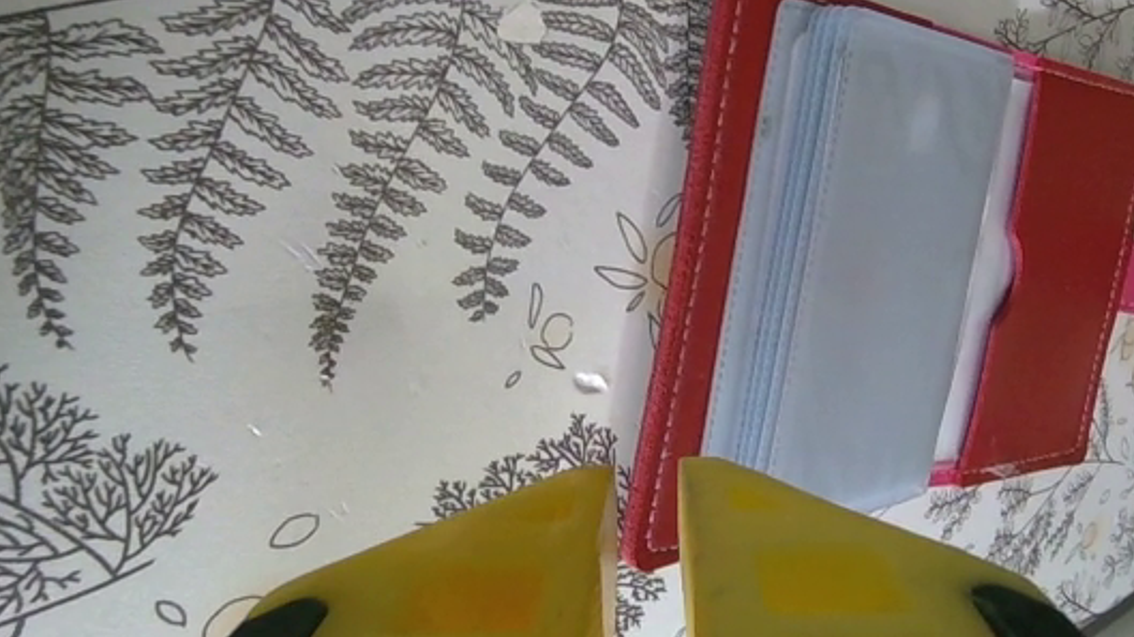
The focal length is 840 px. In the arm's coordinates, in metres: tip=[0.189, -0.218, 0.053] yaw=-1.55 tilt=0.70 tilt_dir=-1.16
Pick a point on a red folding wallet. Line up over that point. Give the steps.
Red folding wallet: pixel (1081, 264)
Spot straight below the gripper: (483, 386)
Gap right in the image ≈ 0.163 m
Gap up in the image ≈ -0.009 m (as if seen from straight overhead; perspective puts the point's pixel above the landing spot)
Image right, in the arm's axes = (cos(yaw), sin(yaw)) = (cos(-1.55), sin(-1.55)) = (0.021, -1.000)
Image up, in the arm's axes = (-sin(yaw), cos(yaw)) = (1.000, 0.021)
Move = gap right · image right + gap up · image up = 0.163 · (0.021, -1.000) + (-0.009) · (1.000, 0.021) = (-0.006, -0.163) m
New position = tip + move = (0.189, -0.218) + (-0.006, -0.163) = (0.183, -0.381) m
Distance to move = √((-0.006)² + (-0.163)²) = 0.163 m
Lined up already (within 0.02 m)? 0.163 ≥ 0.02, so no
